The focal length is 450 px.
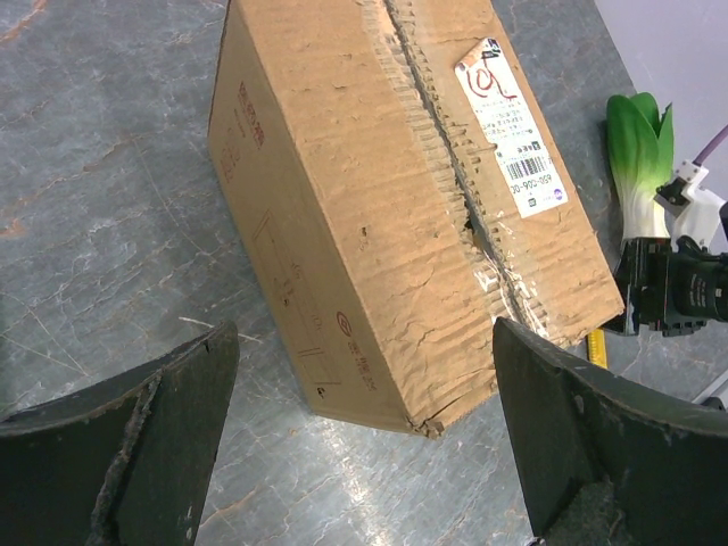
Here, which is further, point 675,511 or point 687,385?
point 687,385

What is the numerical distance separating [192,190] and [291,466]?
0.818 ft

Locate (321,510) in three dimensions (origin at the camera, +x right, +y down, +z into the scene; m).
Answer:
(-0.041, 0.197, 0.369)

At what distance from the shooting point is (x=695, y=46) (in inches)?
26.28

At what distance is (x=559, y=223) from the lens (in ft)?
0.966

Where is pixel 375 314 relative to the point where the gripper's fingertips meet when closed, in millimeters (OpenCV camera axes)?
(5, 1, 75)

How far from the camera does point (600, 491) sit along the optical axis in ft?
0.264

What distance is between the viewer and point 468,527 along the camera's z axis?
1.379 feet

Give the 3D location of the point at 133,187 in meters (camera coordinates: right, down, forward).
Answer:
(-0.196, -0.072, 0.366)

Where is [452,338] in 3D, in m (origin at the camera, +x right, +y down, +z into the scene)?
(0.044, 0.035, 0.240)

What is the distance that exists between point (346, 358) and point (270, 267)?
0.367 feet

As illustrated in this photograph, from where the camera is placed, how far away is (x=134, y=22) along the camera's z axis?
1.305ft

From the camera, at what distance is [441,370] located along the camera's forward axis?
0.232 metres

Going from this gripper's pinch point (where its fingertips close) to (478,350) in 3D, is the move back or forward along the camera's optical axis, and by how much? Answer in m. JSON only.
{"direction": "forward", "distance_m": 0.094}

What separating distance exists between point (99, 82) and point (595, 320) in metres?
0.430

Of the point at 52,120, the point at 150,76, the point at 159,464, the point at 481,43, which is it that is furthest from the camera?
the point at 150,76

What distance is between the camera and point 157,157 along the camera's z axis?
1.244 ft

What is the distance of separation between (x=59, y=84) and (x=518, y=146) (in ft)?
1.195

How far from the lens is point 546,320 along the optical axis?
0.882ft

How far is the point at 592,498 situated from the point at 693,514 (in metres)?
0.025

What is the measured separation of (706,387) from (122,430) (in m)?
0.757

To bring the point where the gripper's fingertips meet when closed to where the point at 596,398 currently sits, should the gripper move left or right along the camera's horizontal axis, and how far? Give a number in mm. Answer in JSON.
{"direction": "right", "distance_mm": 45}

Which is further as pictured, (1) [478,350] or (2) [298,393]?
(2) [298,393]

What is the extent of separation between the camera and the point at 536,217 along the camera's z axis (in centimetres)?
28.6

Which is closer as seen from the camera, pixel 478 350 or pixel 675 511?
pixel 675 511

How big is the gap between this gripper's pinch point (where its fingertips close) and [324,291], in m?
0.112

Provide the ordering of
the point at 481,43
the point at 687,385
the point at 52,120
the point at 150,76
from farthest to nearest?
the point at 687,385
the point at 150,76
the point at 52,120
the point at 481,43
